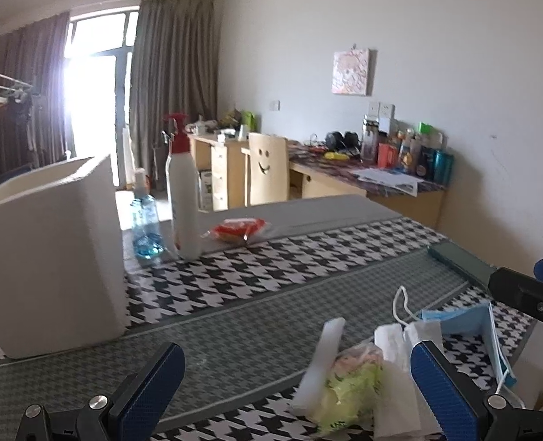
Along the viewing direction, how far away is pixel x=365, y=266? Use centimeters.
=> ~36.5 cm
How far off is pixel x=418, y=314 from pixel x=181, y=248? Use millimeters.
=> ~312 mm
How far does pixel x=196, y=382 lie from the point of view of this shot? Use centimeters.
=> ~18.8 cm
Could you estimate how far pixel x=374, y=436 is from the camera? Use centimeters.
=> ~13.5 cm
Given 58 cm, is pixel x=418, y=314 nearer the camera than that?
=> Yes
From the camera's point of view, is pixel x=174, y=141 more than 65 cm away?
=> No
